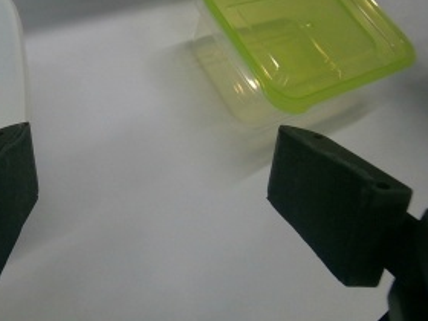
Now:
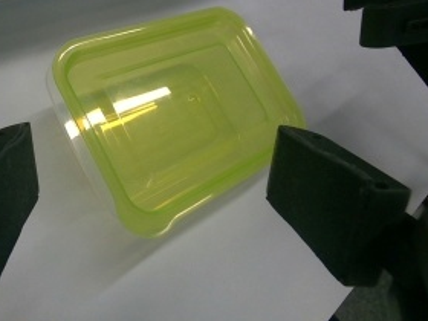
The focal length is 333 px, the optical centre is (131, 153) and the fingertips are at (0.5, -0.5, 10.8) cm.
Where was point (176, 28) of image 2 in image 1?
out of view
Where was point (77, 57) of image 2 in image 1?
out of view
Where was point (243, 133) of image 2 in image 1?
[349, 58]
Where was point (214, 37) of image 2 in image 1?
out of view
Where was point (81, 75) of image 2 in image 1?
[219, 2]
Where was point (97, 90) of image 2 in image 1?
[232, 14]
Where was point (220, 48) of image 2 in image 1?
out of view
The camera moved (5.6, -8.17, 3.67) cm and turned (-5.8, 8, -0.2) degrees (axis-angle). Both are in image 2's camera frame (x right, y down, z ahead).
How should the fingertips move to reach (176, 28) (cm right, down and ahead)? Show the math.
In image 1: out of view, so can't triangulate
Estimated depth ≈ 21.5 cm
Right of the camera = (x - centre x) × depth / focal length = (176 - 131) × 21.5 / 333 = 2.9 cm
Down from the camera = (y - centre y) × depth / focal length = (28 - 153) × 21.5 / 333 = -8.1 cm
From the fingertips = (right, down, depth) - fingertips = (2.9, -8.1, 21.5) - (0.5, -0.5, 10.8) = (2.4, -7.6, 10.7) cm
Is that point where the fingertips would close? no
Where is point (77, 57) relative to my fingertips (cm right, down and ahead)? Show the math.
In image 1: out of view, so can't triangulate
Estimated depth ≈ 18.1 cm
Right of the camera = (x - centre x) × depth / focal length = (77 - 131) × 18.1 / 333 = -2.9 cm
Down from the camera = (y - centre y) × depth / focal length = (57 - 153) × 18.1 / 333 = -5.2 cm
From the fingertips = (right, down, depth) - fingertips = (-2.9, -5.2, 18.1) - (0.5, -0.5, 10.8) = (-3.4, -4.7, 7.3) cm
Is that point where the fingertips would close? no
